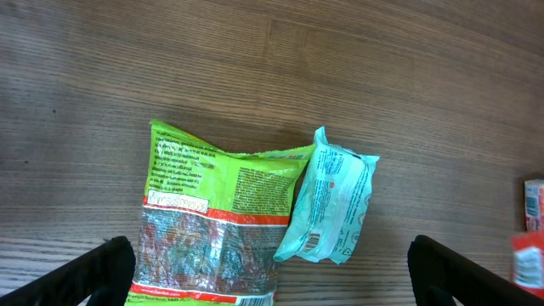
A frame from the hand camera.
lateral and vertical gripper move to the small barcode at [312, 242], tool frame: right: 3.5 cm, then down: 10.7 cm
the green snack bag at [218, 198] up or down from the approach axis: down
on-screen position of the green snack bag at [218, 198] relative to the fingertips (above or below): above
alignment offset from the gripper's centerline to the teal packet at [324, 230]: right: 4.6 cm, then down: 9.9 cm
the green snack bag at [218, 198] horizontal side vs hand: left
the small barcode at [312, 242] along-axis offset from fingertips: 11.5 cm
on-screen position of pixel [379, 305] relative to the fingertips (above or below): below
